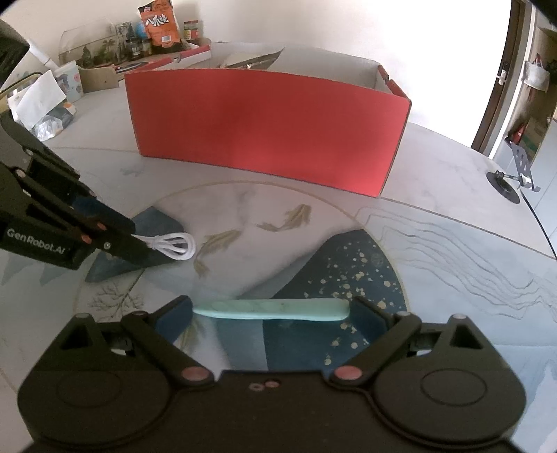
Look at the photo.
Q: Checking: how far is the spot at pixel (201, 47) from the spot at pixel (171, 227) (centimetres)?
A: around 29.0 cm
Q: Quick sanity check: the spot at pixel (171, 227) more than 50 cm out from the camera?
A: no
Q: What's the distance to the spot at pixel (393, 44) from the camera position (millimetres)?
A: around 692 mm
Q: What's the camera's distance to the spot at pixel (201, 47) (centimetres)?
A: around 29.5 cm
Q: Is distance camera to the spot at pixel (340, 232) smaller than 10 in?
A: yes
